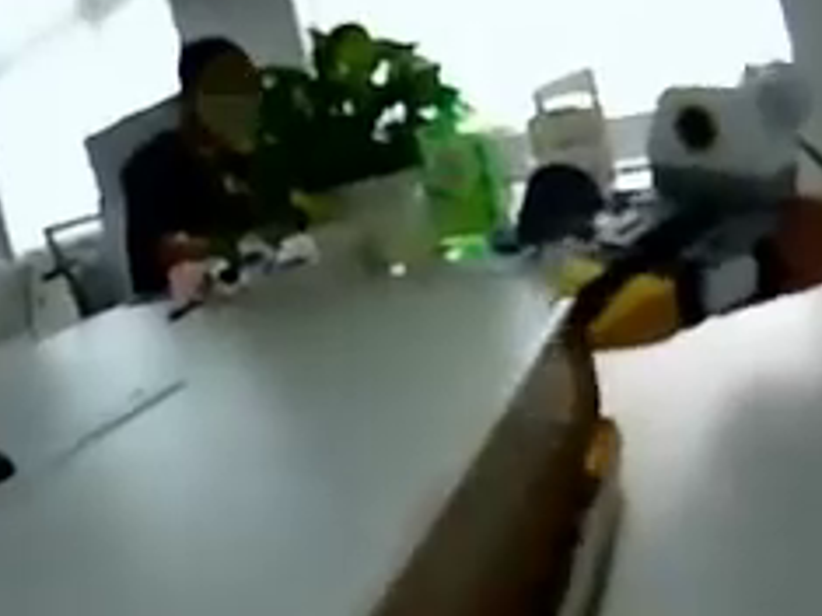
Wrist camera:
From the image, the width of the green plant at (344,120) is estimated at 0.271 m.
